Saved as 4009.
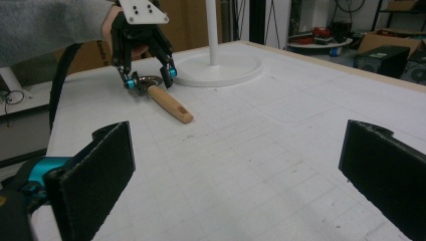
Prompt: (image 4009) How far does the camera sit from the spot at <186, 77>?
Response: approx. 42.6cm

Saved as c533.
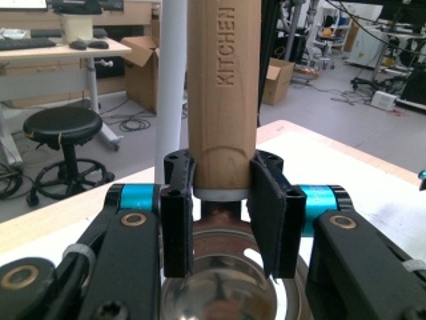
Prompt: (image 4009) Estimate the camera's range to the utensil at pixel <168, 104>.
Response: approx. 32.3cm

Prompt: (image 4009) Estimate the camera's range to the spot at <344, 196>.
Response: approx. 18.0cm

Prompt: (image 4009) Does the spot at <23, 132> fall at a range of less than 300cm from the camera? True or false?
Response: true

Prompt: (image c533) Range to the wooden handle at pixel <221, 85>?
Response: approx. 9.4cm

